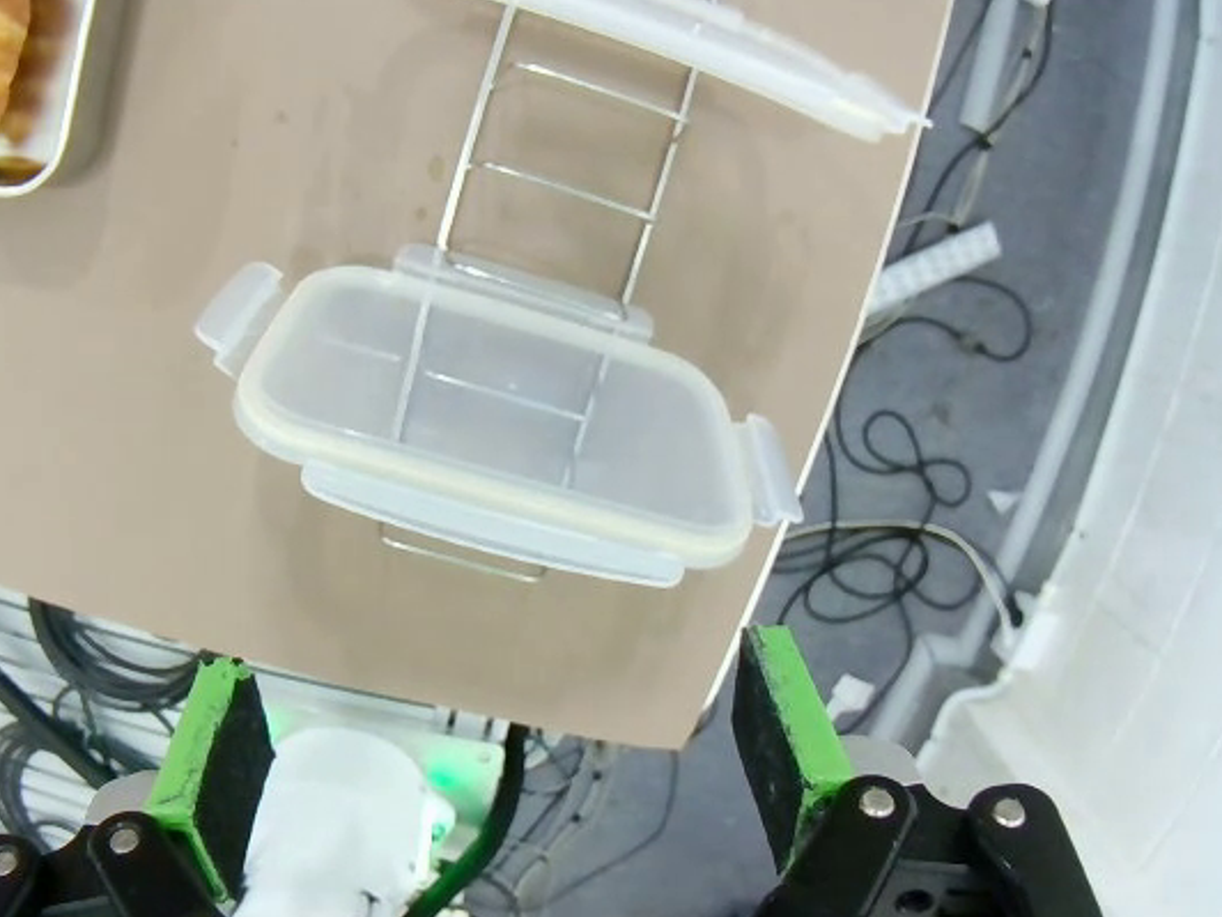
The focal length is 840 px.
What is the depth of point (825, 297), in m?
0.393
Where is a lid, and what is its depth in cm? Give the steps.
Position in the image: (451, 412)
Opposite edges: (259, 344), (782, 518)
Apparent size = sqrt((782 - 259)^2 + (518 - 344)^2) = 551 px
True size: about 20.0 cm
Distance = focal length * true size / apparent size = 840 * 20.0 / 551 = 30.5 cm
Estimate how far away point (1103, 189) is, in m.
1.192
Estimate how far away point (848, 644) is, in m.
1.504
